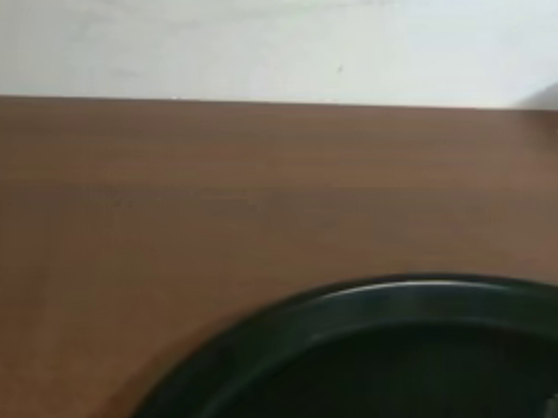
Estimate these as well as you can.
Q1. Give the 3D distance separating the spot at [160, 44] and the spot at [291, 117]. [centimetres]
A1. It comes to 12.9 cm.

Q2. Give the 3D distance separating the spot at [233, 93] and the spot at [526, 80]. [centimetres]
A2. It comes to 26.6 cm.

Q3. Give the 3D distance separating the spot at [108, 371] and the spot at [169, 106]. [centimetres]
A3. It comes to 31.7 cm.

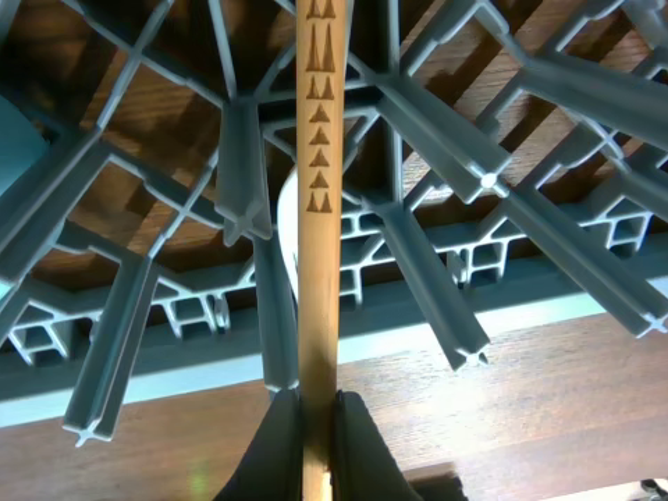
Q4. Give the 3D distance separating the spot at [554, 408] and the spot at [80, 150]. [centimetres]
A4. It comes to 31.5 cm.

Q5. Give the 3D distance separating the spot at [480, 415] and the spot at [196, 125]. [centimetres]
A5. It comes to 24.9 cm.

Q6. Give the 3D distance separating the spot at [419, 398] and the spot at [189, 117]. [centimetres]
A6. It comes to 20.8 cm.

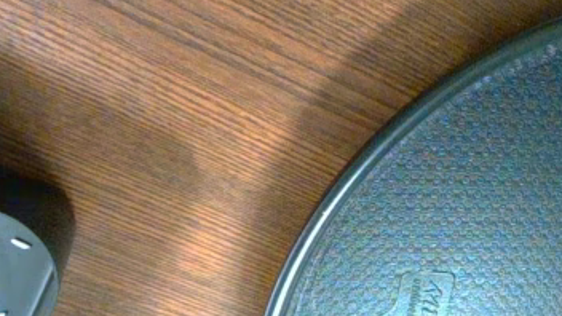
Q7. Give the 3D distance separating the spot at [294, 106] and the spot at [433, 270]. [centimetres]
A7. It comes to 10.0 cm.

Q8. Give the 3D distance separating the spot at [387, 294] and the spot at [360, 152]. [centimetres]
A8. It comes to 7.2 cm.

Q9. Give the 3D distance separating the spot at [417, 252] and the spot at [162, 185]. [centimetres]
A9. It comes to 11.4 cm.

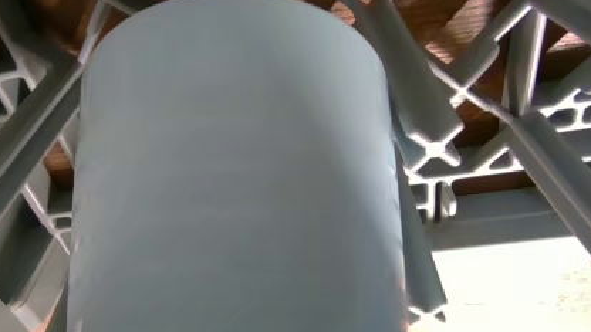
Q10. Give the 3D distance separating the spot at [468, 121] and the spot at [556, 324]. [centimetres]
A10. It comes to 16.6 cm.

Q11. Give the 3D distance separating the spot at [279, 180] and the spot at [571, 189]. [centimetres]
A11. It comes to 12.5 cm.

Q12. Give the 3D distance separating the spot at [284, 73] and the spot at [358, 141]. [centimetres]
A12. It comes to 1.7 cm.

